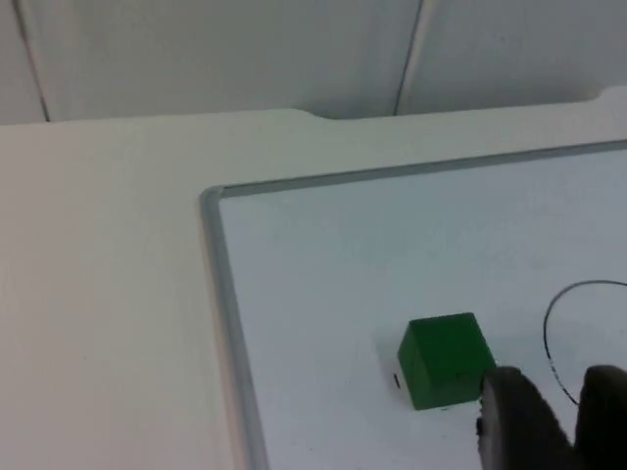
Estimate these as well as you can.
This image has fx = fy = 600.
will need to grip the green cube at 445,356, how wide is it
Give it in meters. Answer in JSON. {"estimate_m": 0.068}
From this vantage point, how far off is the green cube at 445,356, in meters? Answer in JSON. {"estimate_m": 0.410}
